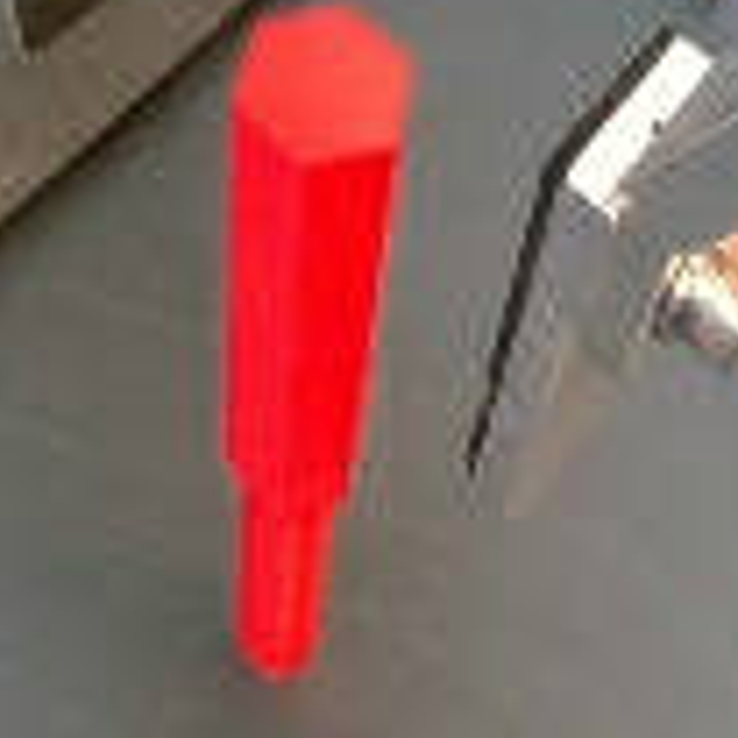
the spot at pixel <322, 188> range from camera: 131 millimeters.
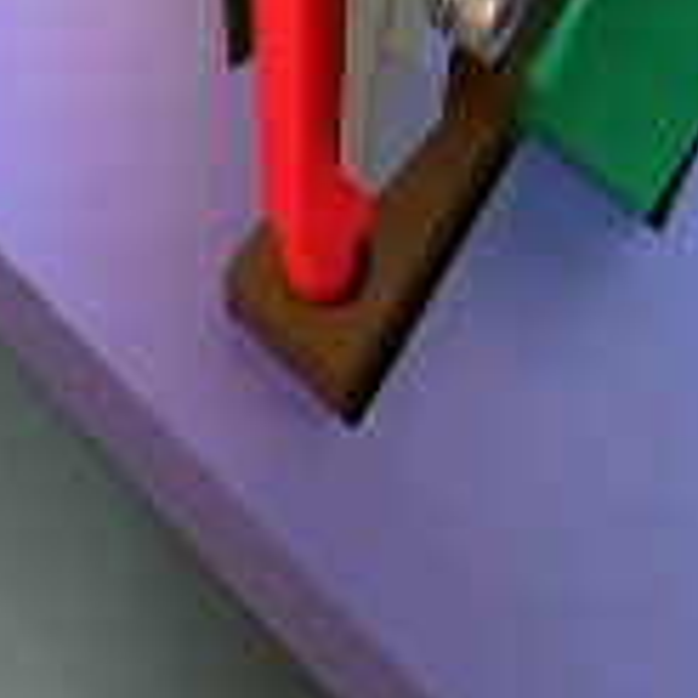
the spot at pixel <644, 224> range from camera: 210 millimeters.
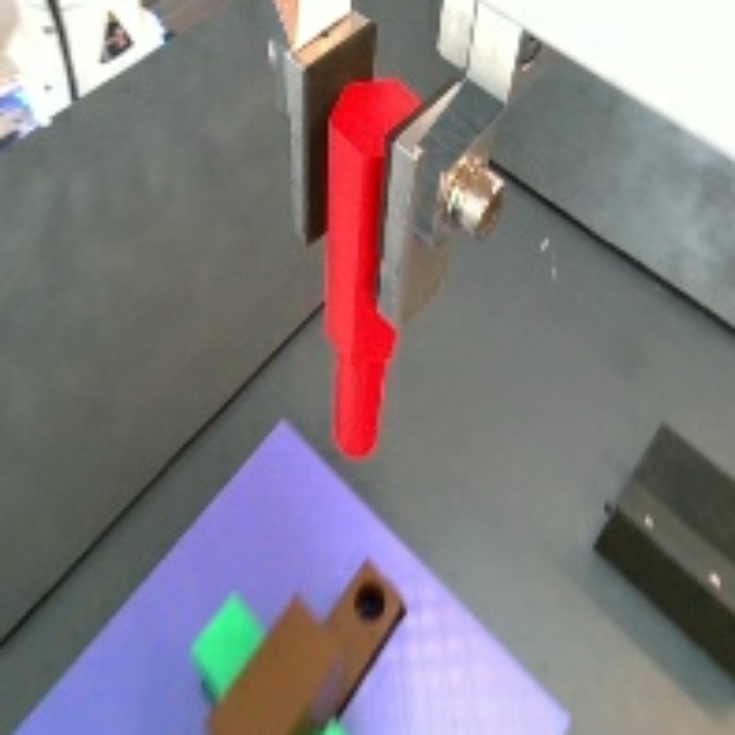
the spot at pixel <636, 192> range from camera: 586 millimeters.
